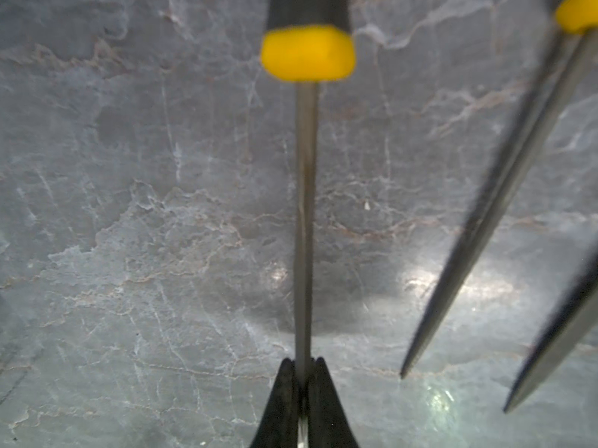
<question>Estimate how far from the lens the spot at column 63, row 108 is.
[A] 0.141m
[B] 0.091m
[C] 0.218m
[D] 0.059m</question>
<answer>B</answer>
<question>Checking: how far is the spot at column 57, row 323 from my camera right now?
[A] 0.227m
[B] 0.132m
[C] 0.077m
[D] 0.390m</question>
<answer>B</answer>
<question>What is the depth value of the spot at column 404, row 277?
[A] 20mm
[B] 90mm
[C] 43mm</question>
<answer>B</answer>
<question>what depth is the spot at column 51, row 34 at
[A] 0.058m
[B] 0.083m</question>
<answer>B</answer>
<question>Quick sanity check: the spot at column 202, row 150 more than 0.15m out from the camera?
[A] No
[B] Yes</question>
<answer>A</answer>
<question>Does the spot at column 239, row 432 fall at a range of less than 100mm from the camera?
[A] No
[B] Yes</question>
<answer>A</answer>
